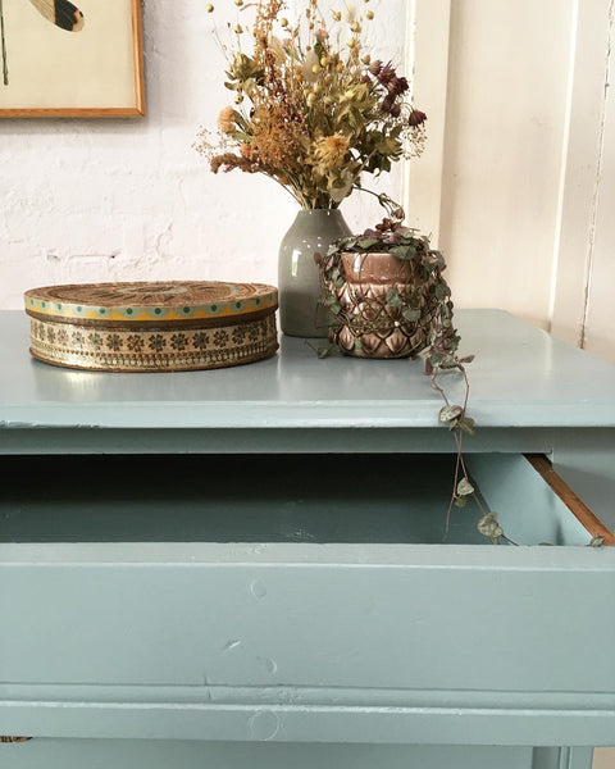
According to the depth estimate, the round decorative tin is 98.3 centimetres from the camera.
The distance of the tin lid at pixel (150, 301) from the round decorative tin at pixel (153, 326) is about 3.3 centimetres.
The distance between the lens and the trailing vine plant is 104.2 centimetres.
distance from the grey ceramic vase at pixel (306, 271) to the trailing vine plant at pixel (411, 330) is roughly 16.6 centimetres
